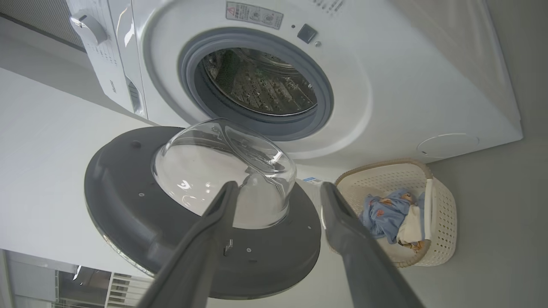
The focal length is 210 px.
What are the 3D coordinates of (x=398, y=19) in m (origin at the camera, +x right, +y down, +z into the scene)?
(0.148, -0.180, 0.241)

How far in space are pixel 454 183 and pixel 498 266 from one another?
18.6 centimetres

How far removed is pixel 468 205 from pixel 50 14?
113.83 inches

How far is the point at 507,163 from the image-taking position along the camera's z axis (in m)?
0.398

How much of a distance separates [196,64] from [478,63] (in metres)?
0.494

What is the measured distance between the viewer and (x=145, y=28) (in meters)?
0.331

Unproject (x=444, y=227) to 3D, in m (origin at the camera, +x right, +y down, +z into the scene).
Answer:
(0.334, 0.110, 0.400)

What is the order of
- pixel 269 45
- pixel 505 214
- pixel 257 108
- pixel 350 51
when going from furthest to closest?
pixel 257 108
pixel 505 214
pixel 269 45
pixel 350 51

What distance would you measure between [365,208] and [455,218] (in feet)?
0.610

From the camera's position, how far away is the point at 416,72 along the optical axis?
0.979 ft

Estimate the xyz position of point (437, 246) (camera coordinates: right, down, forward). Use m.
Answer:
(0.307, 0.140, 0.384)

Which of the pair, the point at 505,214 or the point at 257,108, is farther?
the point at 257,108

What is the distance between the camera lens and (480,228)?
0.405 metres

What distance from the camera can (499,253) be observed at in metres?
0.365

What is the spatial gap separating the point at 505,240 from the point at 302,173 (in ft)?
1.742

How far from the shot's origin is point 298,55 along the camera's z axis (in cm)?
33.9

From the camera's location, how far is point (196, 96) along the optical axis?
1.644ft

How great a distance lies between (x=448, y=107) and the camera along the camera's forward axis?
1.126 ft

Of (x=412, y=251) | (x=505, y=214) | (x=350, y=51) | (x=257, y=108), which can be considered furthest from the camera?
(x=257, y=108)

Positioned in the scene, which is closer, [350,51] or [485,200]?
[350,51]

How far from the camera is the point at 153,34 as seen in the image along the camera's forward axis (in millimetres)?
354

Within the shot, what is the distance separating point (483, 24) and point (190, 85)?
0.651 m
